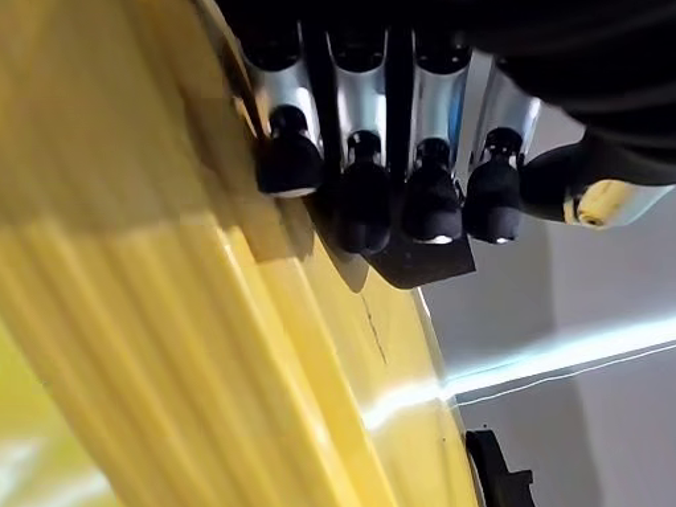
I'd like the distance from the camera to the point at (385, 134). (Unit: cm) 9.5 cm
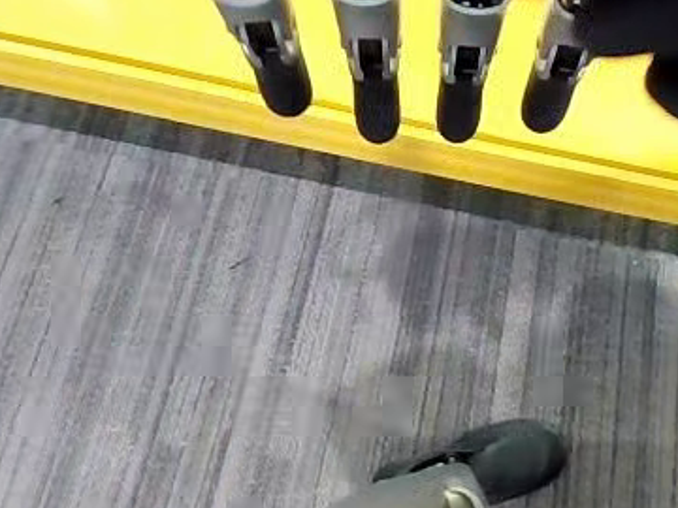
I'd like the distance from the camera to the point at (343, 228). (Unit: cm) 63.4 cm
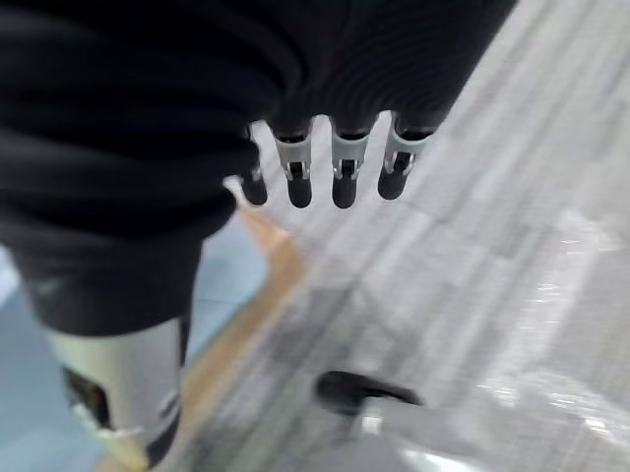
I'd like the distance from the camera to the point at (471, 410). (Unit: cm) 52.6 cm
